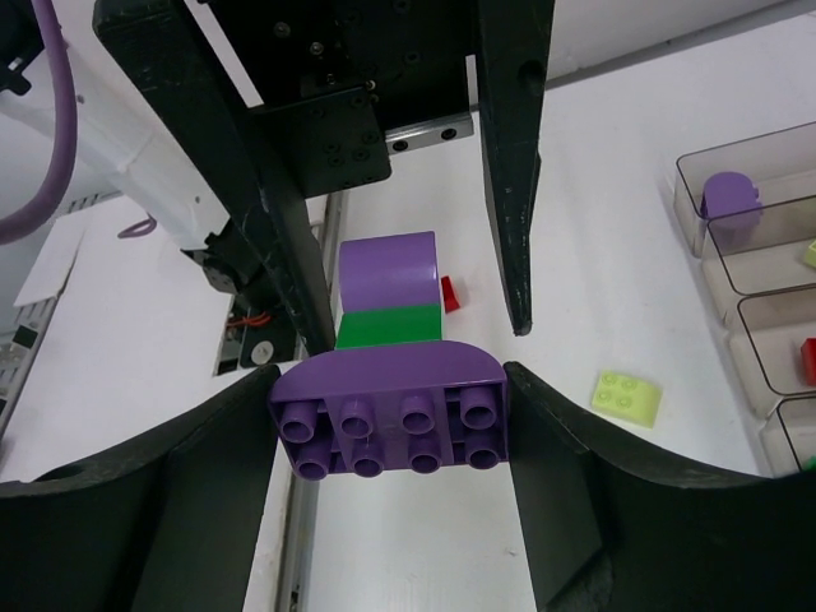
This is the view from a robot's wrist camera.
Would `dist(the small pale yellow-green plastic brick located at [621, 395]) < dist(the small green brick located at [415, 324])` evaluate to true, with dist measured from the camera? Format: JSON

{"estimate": "no"}

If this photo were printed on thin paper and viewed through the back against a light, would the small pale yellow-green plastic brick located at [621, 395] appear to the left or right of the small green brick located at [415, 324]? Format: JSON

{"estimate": "left"}

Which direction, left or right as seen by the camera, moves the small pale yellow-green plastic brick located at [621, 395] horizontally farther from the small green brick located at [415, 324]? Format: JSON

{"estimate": "right"}

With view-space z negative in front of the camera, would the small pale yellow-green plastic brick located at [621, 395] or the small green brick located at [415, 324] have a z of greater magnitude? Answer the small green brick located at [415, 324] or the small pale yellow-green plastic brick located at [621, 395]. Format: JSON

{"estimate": "the small pale yellow-green plastic brick"}

